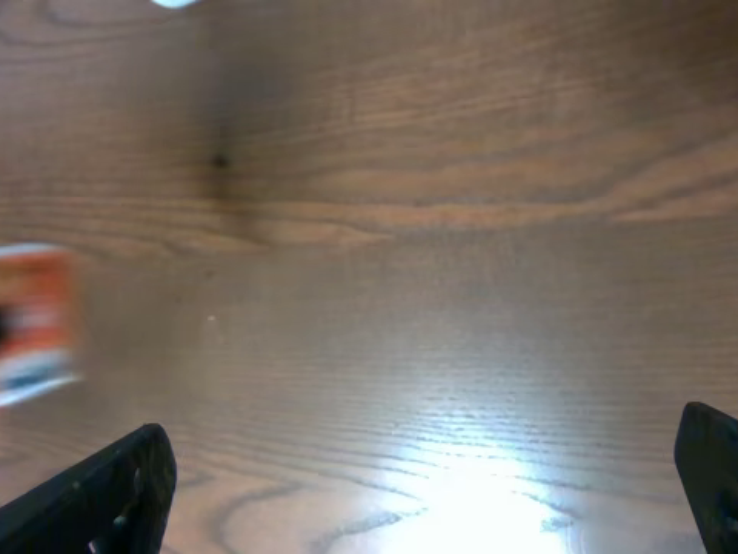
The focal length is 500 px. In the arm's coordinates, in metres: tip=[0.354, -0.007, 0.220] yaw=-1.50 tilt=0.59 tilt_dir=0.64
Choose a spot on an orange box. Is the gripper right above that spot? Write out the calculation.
Orange box: at (11, 277)
Where the gripper would land: (538, 350)
Gap right in the picture ≈ -0.225 m
Gap up in the picture ≈ 0.041 m
Picture right, in the arm's axes = (cos(yaw), sin(yaw)) = (cos(-1.50), sin(-1.50)) = (0.071, -0.997)
Picture up, in the arm's axes = (-sin(yaw), cos(yaw)) = (0.997, 0.071)
Move = gap right × picture right + gap up × picture up = -0.225 × (0.071, -0.997) + 0.041 × (0.997, 0.071) = (0.025, 0.227) m
New position = tip + move = (0.354, -0.007) + (0.025, 0.227) = (0.379, 0.220) m
Length of the move = √(0.025² + 0.227²) = 0.228 m
Lined up (within 0.02 m)? 0.228 ≥ 0.02, so no
